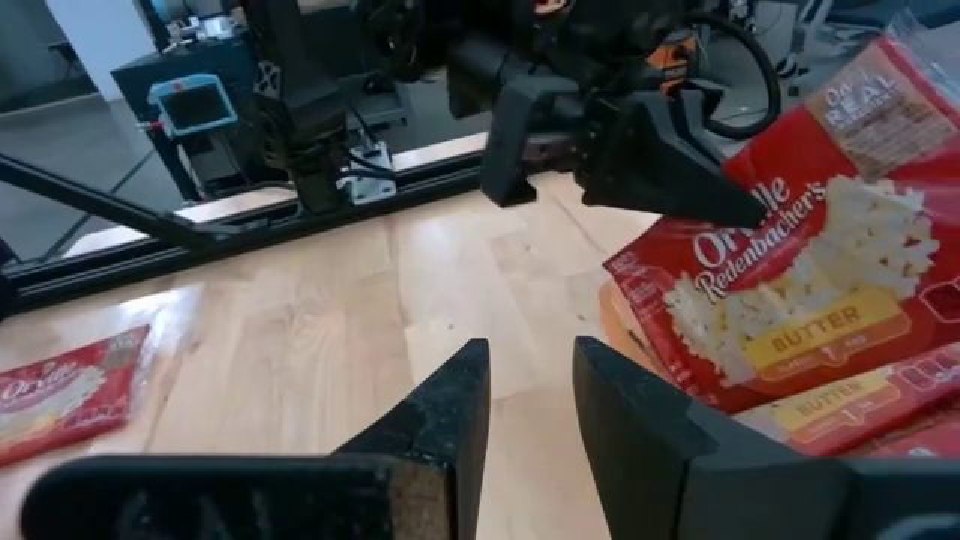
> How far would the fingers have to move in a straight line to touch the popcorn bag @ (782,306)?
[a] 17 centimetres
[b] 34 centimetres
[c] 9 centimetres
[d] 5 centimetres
a
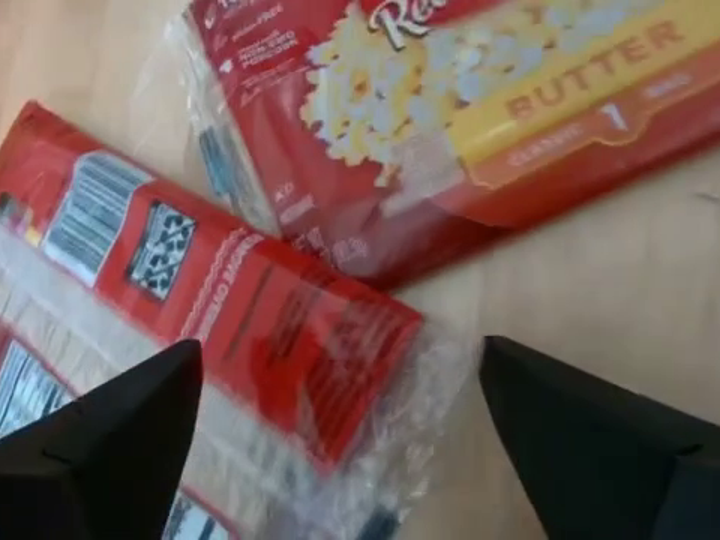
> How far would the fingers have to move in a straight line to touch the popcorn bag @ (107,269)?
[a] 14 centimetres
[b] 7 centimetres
b
